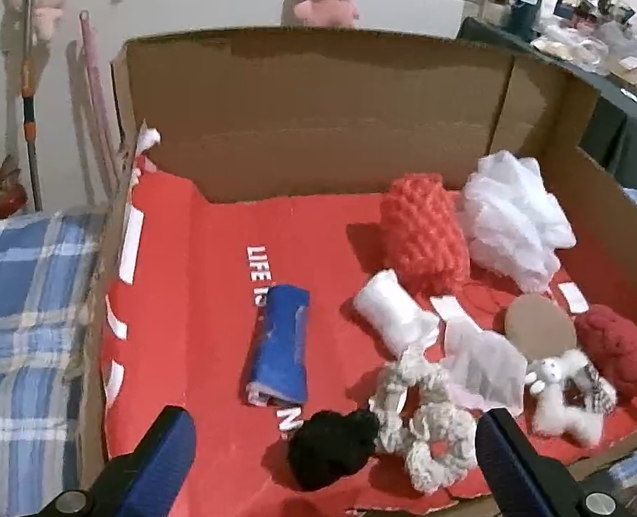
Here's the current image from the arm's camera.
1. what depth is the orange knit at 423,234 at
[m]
0.254 meters
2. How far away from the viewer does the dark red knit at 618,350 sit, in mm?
219 millimeters
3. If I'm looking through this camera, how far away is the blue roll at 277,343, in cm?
21.8 centimeters
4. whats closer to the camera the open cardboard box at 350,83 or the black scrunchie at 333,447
the black scrunchie
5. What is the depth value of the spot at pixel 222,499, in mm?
166 millimeters
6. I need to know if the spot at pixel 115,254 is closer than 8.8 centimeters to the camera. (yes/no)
no
